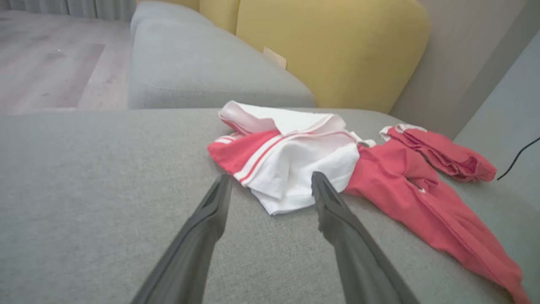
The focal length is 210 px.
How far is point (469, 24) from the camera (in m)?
0.596
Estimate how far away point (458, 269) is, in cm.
20.4
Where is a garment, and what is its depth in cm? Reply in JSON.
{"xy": [295, 160], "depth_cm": 20.8}
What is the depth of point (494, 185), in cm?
39.0
